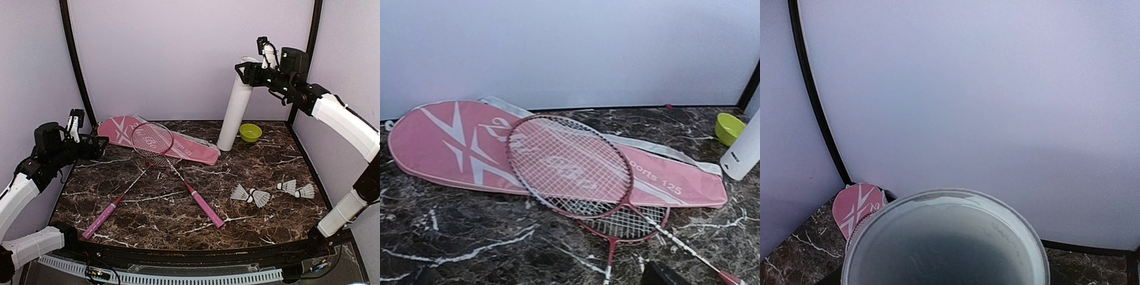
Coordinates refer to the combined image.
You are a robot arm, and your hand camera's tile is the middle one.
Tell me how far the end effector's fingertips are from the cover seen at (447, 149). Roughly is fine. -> 418 millimeters.
